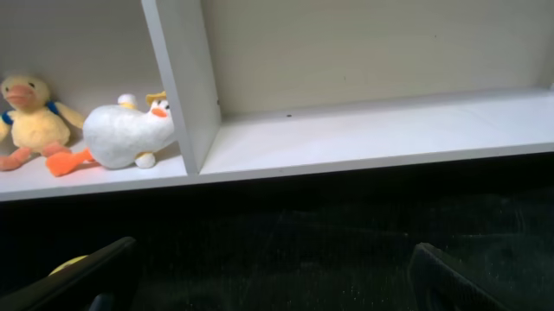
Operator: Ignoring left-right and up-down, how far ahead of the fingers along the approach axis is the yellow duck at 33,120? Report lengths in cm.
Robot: 27.8 cm
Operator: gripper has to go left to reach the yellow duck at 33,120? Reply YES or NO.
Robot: YES
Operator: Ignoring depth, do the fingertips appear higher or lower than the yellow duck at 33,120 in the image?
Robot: lower
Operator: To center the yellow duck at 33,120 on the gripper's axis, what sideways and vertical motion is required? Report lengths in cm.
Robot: 33.1 cm left / 6.1 cm down
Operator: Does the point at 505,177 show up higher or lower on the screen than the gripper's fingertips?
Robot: higher
